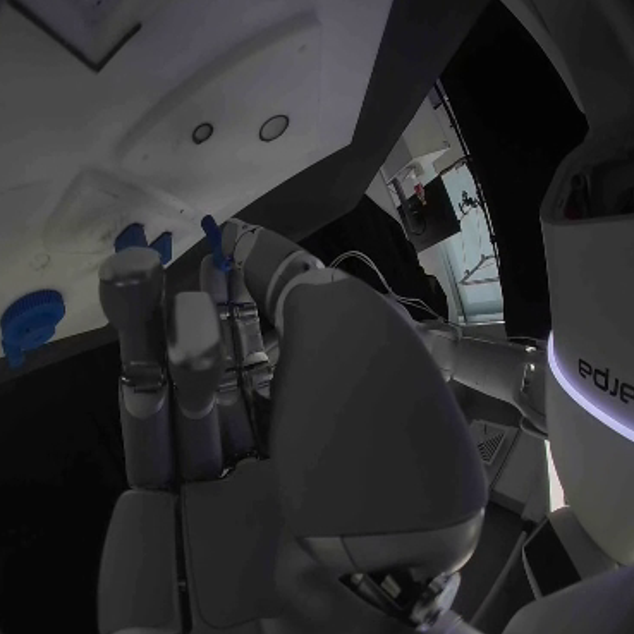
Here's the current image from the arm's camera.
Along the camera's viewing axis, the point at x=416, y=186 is 59.8 inches out.
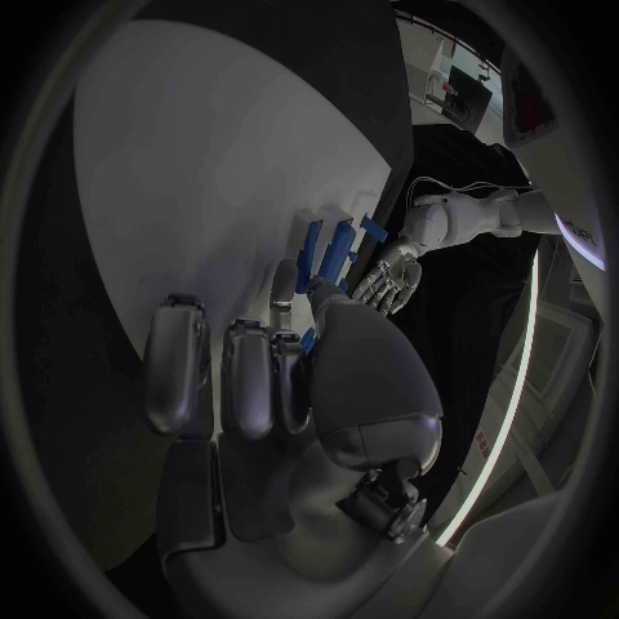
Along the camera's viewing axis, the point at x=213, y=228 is 2.7 inches out.
